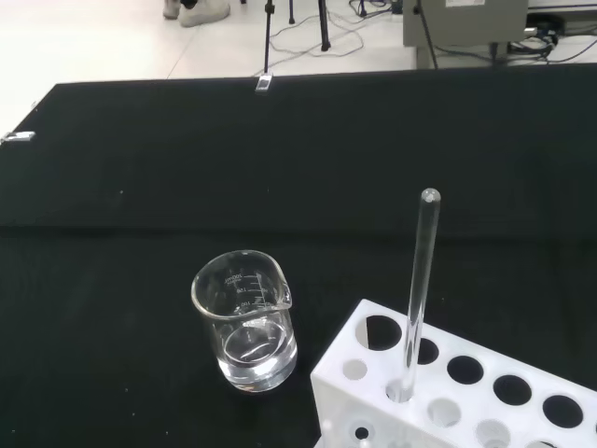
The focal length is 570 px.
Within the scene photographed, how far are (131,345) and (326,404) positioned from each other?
0.211 m

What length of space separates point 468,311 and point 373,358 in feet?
0.524

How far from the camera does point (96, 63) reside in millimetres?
2720

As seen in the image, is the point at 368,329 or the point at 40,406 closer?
the point at 368,329

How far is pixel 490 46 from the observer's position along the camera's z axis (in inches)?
91.25

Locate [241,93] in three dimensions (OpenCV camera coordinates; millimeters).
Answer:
(-87, -189, 822)

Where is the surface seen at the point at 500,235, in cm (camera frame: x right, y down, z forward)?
(19.1, 1.0, 55.0)

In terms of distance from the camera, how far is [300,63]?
249.7cm

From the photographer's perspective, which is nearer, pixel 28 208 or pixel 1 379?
pixel 1 379

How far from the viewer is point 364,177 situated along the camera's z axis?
64.4 centimetres

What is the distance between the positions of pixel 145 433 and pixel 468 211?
0.366 m

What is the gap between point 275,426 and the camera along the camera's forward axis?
0.433 metres

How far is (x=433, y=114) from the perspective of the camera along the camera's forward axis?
721 millimetres

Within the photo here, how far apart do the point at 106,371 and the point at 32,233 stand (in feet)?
0.761

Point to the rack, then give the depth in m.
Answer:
[466,393], 0.338 m

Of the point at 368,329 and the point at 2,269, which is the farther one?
the point at 2,269

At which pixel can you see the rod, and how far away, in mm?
(417, 290), 270 mm

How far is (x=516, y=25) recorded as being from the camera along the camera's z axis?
216.2 centimetres

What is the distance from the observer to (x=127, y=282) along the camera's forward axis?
567 mm
